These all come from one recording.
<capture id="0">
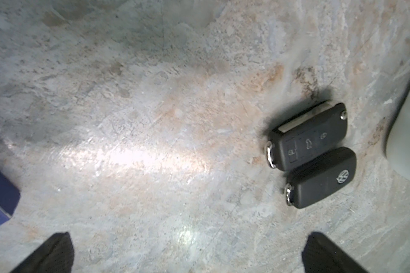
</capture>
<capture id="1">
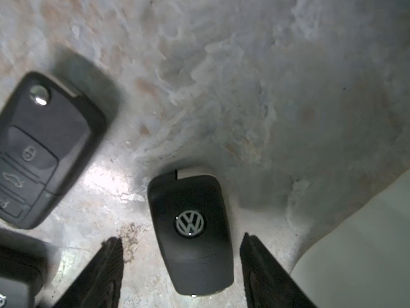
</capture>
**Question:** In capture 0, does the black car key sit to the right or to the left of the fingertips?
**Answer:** right

